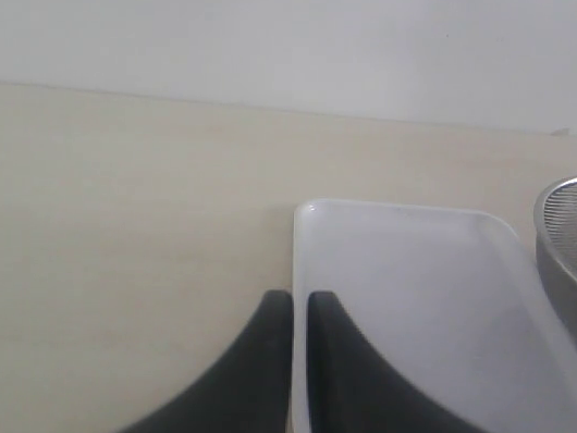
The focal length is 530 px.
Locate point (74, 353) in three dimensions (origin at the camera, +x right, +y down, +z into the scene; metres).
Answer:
(-0.127, 0.081, 0.327)

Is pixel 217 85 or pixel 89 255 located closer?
pixel 89 255

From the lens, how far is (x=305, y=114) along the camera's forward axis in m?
0.642

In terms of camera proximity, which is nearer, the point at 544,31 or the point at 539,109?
the point at 544,31

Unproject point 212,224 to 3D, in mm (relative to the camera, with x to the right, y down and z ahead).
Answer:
(-62, 7, 444)

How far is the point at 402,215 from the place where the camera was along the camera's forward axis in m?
0.480

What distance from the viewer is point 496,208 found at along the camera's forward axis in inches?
20.00

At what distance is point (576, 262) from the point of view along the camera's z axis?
40.1 cm

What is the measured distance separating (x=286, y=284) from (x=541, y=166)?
1.180ft

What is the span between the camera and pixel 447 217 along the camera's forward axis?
0.483m

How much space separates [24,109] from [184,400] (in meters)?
0.584

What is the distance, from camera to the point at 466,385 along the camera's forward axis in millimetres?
333

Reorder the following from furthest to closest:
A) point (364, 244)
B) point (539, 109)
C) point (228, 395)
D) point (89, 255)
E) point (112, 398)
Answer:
point (539, 109)
point (364, 244)
point (89, 255)
point (112, 398)
point (228, 395)

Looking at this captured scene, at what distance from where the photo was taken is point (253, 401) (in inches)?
2.79

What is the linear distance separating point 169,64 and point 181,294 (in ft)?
1.081

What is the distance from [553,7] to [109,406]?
57.0cm

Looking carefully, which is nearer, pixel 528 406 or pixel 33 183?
pixel 528 406

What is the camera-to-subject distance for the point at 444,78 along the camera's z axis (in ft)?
2.024

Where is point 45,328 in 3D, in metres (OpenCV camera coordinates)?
(-0.150, 0.069, 0.341)

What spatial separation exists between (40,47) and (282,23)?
265mm

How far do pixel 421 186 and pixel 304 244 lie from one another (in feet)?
0.530

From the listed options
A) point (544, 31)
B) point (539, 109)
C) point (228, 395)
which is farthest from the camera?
point (539, 109)

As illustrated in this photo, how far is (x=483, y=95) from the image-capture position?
2.064ft
